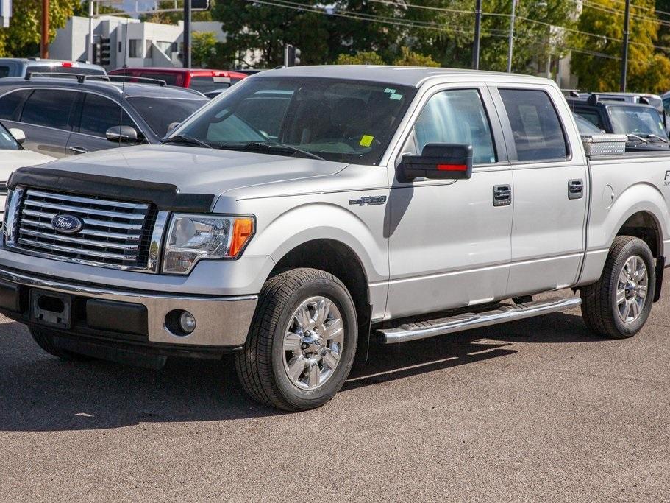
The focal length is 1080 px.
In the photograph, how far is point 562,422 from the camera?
5739 mm

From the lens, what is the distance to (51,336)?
5708 millimetres

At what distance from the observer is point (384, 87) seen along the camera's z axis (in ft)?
21.5

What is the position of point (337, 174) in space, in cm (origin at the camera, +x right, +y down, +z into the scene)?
(2, -42, 582)

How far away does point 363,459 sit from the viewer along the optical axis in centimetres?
499

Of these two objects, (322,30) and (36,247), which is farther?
(322,30)

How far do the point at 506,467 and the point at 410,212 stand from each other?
1.70 metres

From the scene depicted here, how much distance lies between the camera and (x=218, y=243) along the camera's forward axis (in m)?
5.25

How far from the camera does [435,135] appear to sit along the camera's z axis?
6.46 meters

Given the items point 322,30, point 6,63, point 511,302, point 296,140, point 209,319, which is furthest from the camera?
point 322,30

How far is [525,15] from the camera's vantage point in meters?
71.2

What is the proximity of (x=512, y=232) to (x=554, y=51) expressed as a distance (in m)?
66.7

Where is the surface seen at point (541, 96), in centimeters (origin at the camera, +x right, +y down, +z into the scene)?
(142, -106, 743)

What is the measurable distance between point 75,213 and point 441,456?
2.22 meters

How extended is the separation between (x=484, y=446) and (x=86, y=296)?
6.88 ft

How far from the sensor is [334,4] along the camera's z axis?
6725 cm

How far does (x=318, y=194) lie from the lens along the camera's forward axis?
18.5 feet

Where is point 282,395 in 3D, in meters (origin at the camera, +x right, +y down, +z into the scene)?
(-0.27, 0.74, 5.53)

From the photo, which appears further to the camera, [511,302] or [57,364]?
[511,302]

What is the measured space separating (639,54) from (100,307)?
6623cm

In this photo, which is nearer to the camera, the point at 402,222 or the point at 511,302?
the point at 402,222

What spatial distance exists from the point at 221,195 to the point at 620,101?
12715 mm

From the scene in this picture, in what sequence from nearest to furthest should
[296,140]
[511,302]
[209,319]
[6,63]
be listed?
[209,319] < [296,140] < [511,302] < [6,63]
